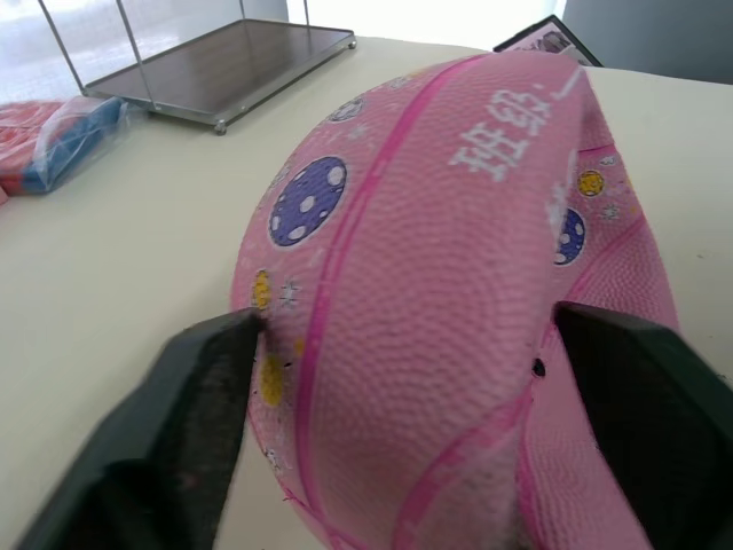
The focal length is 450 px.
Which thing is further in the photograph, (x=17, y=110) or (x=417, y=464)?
(x=17, y=110)

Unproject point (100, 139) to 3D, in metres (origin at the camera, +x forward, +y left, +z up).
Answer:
(0.426, 0.257, 0.127)

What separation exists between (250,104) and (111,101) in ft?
0.46

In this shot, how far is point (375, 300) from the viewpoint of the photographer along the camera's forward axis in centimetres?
7.6

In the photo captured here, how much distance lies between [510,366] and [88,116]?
473mm

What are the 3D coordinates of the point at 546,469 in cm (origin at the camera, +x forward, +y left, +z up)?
(9.3, -3.8, -4.2)

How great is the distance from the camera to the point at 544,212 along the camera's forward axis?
0.07m

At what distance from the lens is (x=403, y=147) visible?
0.09 metres

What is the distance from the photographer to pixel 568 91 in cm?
9.6

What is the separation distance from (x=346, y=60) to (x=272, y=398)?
0.58m

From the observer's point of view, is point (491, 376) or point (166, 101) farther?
point (166, 101)

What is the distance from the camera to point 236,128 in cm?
44.8

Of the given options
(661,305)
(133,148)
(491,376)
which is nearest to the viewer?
(491,376)

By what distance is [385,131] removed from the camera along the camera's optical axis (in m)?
0.09

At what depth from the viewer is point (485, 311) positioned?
0.221 ft

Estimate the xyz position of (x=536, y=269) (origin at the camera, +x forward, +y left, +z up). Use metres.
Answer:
(0.069, -0.026, 0.000)

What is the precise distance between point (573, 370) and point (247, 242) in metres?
0.08

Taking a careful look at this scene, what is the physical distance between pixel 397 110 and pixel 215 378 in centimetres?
6.5

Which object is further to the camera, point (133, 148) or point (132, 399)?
point (133, 148)

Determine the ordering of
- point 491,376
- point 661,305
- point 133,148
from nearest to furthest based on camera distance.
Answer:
point 491,376
point 661,305
point 133,148

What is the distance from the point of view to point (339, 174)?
0.10 m

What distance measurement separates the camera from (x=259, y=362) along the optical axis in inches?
3.85

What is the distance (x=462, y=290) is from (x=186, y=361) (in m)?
0.04
